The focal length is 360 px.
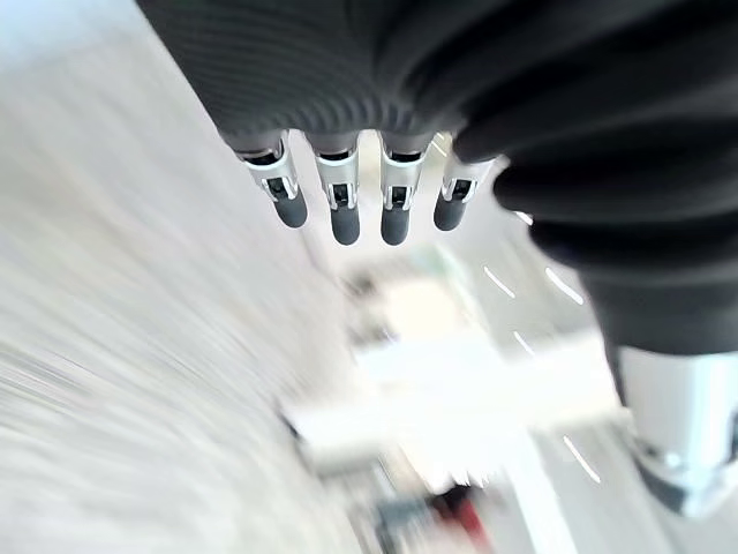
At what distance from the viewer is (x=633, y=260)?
5.9 cm

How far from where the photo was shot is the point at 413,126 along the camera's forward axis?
0.252ft

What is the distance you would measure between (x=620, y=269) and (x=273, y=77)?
0.072m

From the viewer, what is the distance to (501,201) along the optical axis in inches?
2.88

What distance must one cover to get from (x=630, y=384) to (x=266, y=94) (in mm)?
130

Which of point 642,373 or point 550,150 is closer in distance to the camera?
point 550,150

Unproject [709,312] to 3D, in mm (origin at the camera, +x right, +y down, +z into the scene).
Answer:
(72, 3, 78)

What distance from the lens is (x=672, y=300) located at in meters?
0.080

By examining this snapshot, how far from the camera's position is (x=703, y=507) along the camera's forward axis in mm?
148

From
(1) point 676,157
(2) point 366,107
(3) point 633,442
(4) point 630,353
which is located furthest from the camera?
(3) point 633,442

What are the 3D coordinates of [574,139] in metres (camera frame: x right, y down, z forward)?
(0.030, -0.024, 0.055)

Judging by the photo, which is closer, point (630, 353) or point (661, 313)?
point (661, 313)

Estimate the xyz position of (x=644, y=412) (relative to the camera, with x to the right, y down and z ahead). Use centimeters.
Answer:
(8.6, 3.7, 11.8)

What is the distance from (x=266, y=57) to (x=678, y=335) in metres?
0.109

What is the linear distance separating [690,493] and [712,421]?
52 mm

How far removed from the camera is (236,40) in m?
0.064

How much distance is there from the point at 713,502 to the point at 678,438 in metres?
0.064

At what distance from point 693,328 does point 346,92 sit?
93 mm

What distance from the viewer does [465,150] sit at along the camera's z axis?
0.232ft

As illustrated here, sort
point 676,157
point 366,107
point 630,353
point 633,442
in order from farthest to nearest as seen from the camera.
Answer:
point 633,442 → point 630,353 → point 366,107 → point 676,157

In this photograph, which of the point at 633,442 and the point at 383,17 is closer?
the point at 383,17

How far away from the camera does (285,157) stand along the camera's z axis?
0.466ft

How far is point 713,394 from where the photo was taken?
0.327ft
